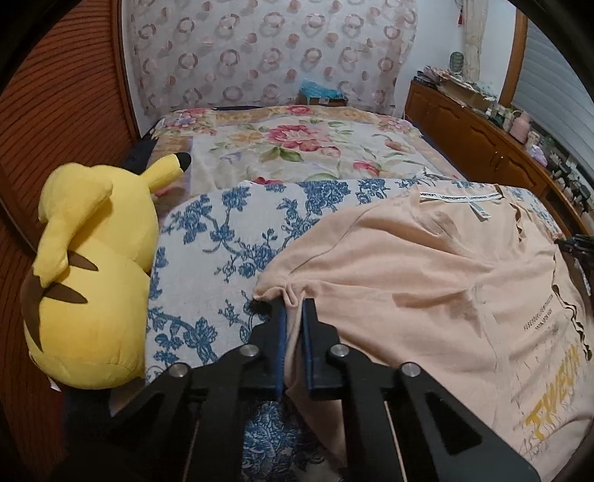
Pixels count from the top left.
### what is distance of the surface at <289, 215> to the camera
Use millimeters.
179 mm

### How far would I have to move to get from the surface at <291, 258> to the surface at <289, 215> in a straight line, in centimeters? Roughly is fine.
5 cm

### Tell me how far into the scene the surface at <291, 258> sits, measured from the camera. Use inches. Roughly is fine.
6 in

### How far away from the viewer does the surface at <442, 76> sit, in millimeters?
1169 mm

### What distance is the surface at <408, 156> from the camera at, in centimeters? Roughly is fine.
87 cm

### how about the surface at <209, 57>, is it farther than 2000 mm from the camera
Nope

